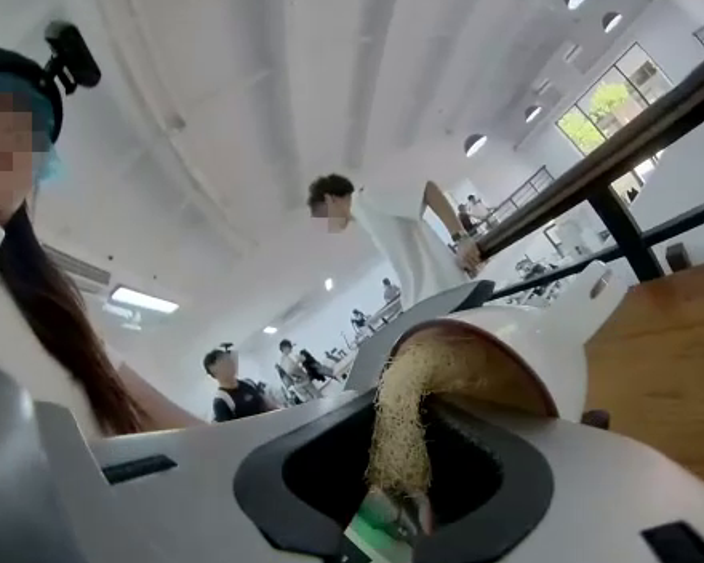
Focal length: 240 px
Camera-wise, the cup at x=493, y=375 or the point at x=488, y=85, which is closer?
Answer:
The cup at x=493, y=375
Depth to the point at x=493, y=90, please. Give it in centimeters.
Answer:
Around 386 cm
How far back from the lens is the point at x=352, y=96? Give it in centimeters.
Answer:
Around 309 cm
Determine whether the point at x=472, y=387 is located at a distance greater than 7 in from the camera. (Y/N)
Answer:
N
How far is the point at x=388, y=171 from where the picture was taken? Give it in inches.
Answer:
Around 195 in
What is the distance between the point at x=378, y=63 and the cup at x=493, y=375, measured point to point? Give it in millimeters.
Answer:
Around 4100 mm
